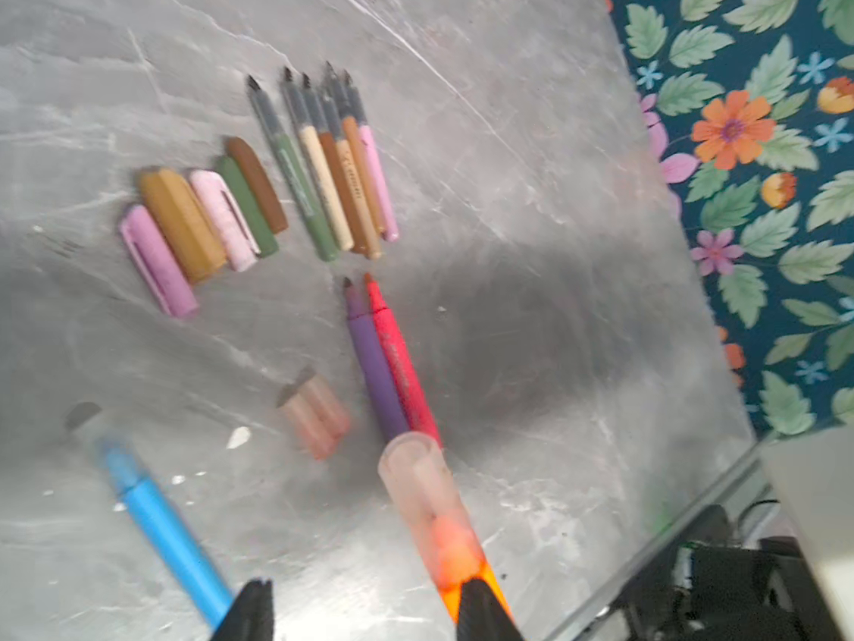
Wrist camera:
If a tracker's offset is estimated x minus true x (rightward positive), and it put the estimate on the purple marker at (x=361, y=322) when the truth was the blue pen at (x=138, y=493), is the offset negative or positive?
Positive
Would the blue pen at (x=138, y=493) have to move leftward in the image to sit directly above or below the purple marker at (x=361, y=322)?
No
